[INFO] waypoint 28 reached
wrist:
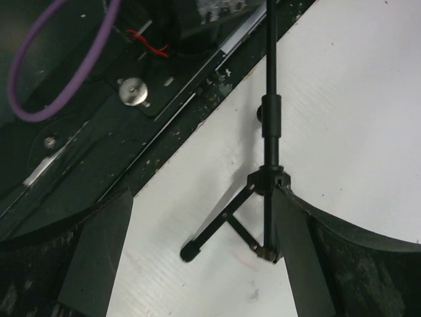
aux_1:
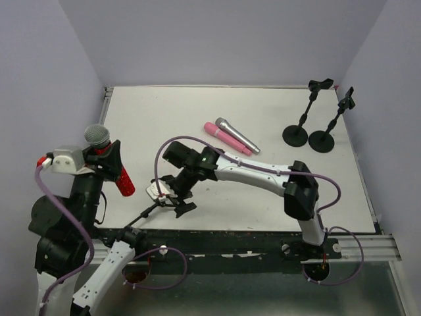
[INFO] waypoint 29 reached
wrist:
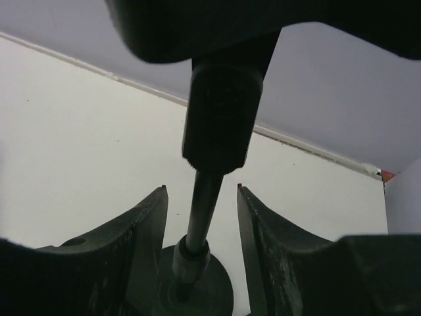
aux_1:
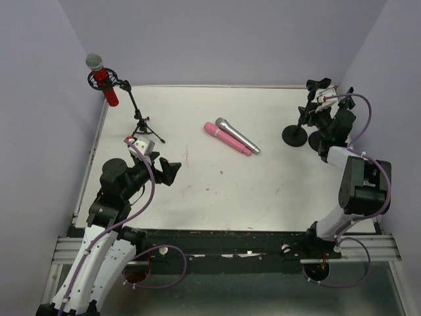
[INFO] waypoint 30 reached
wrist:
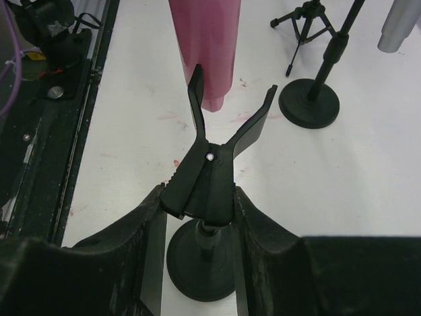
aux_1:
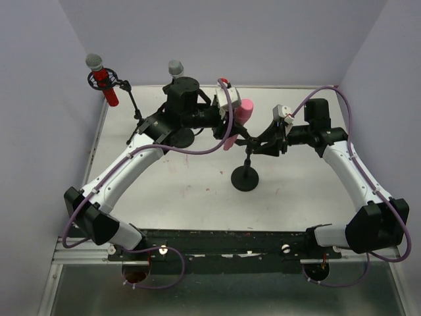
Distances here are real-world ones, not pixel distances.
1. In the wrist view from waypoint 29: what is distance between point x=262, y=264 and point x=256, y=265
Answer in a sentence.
Point x=256, y=265 lies at a distance from point x=262, y=264 of about 1.2 centimeters.
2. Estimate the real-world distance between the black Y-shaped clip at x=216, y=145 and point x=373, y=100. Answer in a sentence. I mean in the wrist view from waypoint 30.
The distance of the black Y-shaped clip at x=216, y=145 from point x=373, y=100 is about 49.8 centimeters.
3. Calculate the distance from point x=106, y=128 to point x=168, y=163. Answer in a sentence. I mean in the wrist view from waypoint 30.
Going straight from point x=106, y=128 to point x=168, y=163 covers 13.5 centimeters.
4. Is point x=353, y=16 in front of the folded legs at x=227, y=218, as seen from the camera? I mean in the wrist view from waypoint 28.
No.
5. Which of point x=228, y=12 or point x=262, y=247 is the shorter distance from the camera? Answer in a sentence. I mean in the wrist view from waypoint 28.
Between point x=228, y=12 and point x=262, y=247, the lens is nearest to point x=228, y=12.
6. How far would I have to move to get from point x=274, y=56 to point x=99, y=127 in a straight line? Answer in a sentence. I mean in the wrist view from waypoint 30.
The distance separating point x=274, y=56 and point x=99, y=127 is roughly 37.9 centimeters.
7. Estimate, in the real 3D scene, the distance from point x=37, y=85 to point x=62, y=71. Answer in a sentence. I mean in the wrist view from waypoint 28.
The vector from point x=37, y=85 to point x=62, y=71 has a length of 2.9 centimeters.
